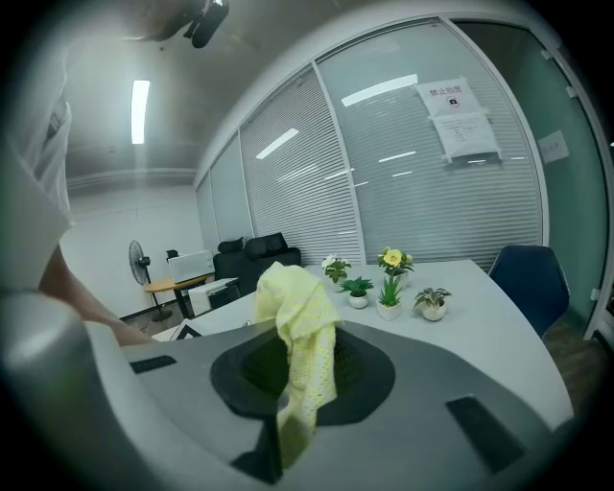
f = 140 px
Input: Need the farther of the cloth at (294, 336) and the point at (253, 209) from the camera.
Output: The point at (253, 209)
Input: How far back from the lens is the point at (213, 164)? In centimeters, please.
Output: ~203.6 centimeters
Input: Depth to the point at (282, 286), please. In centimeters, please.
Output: ~10.0 centimeters
